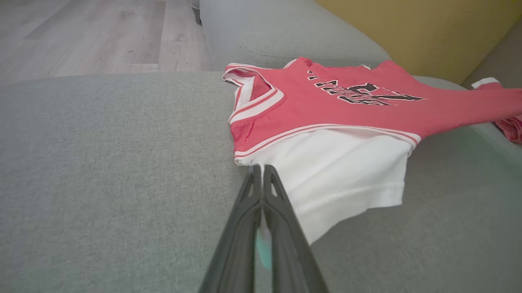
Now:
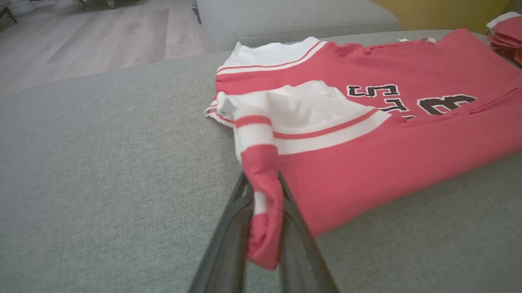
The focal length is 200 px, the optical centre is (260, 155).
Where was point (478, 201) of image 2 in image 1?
[473, 243]
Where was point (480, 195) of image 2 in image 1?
[474, 238]
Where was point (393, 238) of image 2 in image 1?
[419, 273]
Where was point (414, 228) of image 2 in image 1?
[432, 264]
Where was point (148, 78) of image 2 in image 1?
[183, 93]
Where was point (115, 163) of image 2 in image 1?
[172, 188]
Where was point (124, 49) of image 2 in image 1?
[115, 37]
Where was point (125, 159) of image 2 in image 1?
[182, 184]
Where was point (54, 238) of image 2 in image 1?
[121, 268]
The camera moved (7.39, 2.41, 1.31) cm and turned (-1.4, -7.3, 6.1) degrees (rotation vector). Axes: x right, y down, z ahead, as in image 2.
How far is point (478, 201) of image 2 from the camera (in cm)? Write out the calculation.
Match in image 1: (473, 243)
Lens distortion: too large to triangulate
Depth ≈ 14.6 cm
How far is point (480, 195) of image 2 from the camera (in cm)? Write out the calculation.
Match in image 1: (474, 238)
Lens distortion: too large to triangulate
Depth ≈ 14.9 cm
